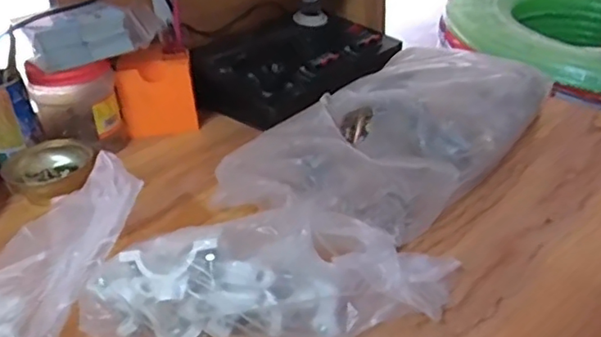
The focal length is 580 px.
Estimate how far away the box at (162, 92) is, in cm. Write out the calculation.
Endpoints: (150, 47), (162, 135)
Actual size ≈ 12.1 cm
Apparent size = √((162 − 150)² + (135 − 47)²) = 89 px
Distance = focal length × actual size ÷ apparent size = 580 × 12.1 ÷ 89 = 78.9 cm
